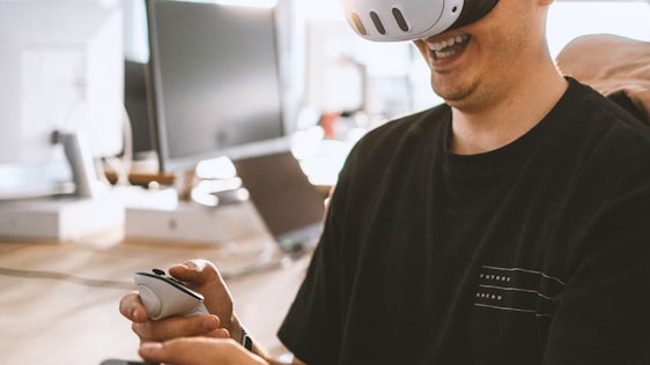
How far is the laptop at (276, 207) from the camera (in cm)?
247.9
